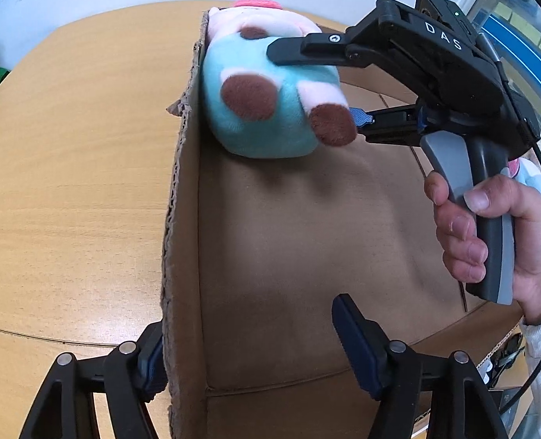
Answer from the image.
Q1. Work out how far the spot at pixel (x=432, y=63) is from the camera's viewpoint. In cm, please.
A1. 7.7 cm

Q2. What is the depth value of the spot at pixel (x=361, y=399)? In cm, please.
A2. 12.1 cm

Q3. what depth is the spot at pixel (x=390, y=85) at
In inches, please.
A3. 11.4 in

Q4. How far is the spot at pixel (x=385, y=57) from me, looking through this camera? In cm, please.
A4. 8.5 cm

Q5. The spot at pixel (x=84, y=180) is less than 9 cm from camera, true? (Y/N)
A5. N

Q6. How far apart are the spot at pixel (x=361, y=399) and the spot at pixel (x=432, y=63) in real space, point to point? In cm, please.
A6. 20.2 cm

